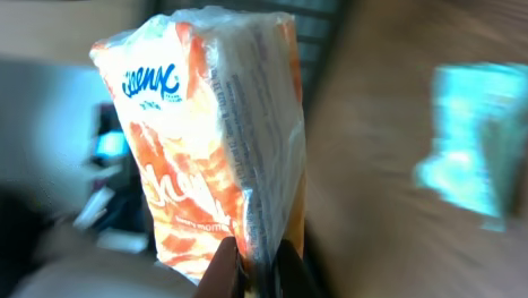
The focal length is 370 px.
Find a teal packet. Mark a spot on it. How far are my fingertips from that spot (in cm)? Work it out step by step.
Where the fingertips would meet: pixel (267, 258), depth ≈ 9.5 cm
Teal packet: pixel (486, 94), depth ≈ 25.9 cm
Ahead = object depth − fingertip depth = 25.9 − 9.5 = 16.4 cm
Right of the fingertips ≈ 15.5 cm
Down from the fingertips ≈ -5.5 cm
Total distance = √(ahead² + right² + down²) = √(16.4² + 15.5² + (-5.5)²) = 23.2 cm
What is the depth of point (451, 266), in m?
0.306
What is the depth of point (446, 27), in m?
0.331
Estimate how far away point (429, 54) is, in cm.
34.8
